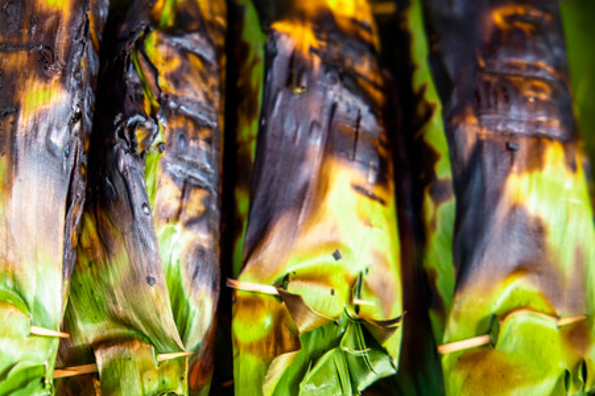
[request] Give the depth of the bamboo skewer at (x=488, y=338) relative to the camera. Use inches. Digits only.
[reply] 9.8
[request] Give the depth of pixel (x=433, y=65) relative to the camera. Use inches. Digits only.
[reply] 10.9
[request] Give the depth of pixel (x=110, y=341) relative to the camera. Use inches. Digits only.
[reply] 9.1
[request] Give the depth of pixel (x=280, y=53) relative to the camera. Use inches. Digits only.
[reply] 10.4
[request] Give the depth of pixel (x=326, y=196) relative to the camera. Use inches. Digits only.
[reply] 10.0
